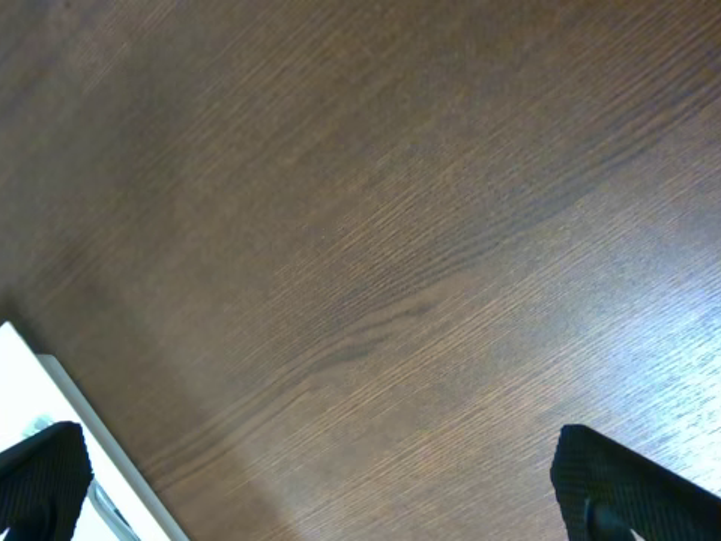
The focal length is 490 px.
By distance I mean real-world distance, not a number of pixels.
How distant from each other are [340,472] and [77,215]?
273 mm

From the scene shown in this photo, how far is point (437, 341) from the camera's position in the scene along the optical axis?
330 millimetres

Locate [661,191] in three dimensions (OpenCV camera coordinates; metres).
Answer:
(0.179, -0.047, 0.307)

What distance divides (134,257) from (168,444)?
5.66 inches

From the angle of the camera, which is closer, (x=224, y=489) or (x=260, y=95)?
(x=260, y=95)

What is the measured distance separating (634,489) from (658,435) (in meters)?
0.29

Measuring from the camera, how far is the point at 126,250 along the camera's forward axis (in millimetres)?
349

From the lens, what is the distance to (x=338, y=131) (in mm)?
325

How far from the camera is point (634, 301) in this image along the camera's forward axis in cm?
31.5

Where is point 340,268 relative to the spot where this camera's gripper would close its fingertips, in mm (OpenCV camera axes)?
(-5, -36, 238)

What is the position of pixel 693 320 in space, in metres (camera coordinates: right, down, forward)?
(0.200, 0.030, 0.312)

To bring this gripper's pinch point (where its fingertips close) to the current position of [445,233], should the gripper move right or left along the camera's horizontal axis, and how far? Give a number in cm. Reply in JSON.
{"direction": "right", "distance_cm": 6.3}

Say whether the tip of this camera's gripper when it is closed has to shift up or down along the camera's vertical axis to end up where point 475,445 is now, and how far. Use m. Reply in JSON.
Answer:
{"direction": "down", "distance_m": 0.083}

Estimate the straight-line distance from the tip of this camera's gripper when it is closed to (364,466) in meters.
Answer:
0.27

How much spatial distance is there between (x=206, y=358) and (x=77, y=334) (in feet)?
0.36

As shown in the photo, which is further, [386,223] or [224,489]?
[224,489]

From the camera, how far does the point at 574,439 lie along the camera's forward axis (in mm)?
92

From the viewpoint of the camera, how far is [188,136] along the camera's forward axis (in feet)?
1.10

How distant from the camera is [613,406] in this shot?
0.32 meters

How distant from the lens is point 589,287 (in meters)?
0.32

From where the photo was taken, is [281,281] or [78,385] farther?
[78,385]

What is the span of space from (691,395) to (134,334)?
37.6 centimetres

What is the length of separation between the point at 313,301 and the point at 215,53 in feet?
0.61

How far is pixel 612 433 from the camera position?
0.32 meters

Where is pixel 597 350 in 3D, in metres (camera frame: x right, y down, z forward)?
(0.148, 0.050, 0.320)
